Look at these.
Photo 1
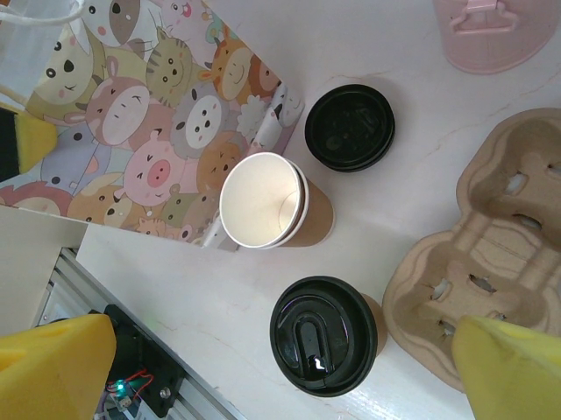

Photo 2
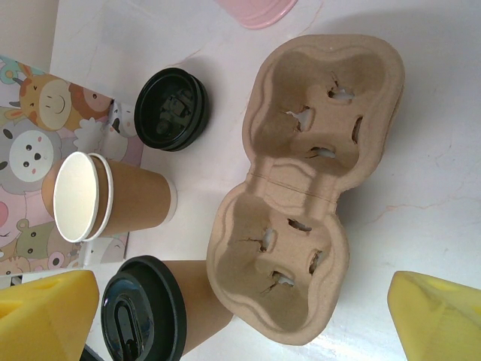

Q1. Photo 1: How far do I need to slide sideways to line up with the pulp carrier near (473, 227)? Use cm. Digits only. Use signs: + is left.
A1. -14.7

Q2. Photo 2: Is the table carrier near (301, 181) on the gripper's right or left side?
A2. right

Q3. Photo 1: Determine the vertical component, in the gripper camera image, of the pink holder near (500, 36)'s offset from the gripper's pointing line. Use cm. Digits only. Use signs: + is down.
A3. -7.4

